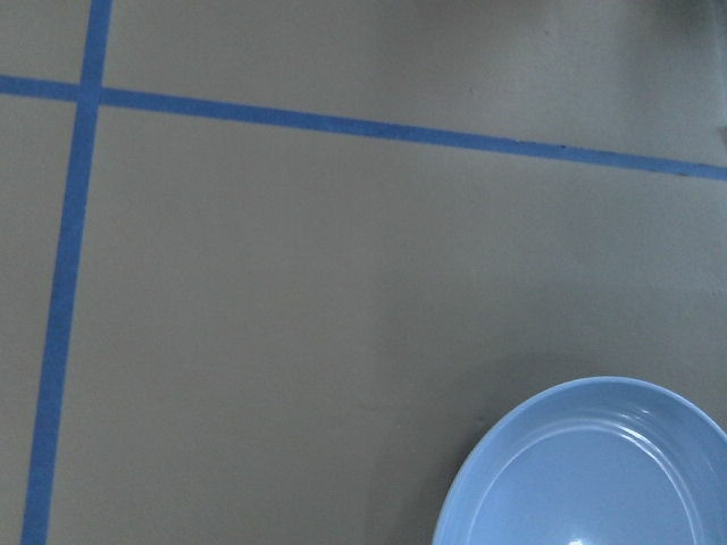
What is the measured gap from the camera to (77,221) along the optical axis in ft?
0.82

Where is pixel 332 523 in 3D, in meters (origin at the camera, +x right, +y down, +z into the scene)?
(-0.015, 0.119, 0.254)

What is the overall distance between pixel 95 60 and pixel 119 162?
55 mm

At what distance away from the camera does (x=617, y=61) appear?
344 millimetres

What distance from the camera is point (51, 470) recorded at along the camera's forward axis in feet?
0.75

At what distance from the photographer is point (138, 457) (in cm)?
23.9

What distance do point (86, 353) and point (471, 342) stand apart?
0.19m

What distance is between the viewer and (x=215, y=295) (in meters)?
0.26

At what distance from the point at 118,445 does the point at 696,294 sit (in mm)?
336

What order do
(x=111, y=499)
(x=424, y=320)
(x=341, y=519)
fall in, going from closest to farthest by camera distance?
(x=111, y=499), (x=341, y=519), (x=424, y=320)

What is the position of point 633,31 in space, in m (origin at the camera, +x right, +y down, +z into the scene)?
(0.180, -0.164, 0.352)

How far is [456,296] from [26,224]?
21.4cm

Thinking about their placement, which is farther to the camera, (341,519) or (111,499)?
(341,519)

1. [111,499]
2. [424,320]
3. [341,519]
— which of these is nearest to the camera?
[111,499]

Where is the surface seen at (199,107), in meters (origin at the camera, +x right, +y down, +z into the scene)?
(-0.085, -0.087, 0.273)

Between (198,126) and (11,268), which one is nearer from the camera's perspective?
(11,268)

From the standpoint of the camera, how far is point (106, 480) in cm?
23.4

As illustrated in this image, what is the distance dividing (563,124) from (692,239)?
0.11 meters

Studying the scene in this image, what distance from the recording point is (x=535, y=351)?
29.5cm

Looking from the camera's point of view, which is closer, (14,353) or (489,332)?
(14,353)

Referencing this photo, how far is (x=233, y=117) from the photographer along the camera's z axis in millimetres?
276

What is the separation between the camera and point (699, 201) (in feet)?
1.12

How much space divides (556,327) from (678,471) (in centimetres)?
10.1
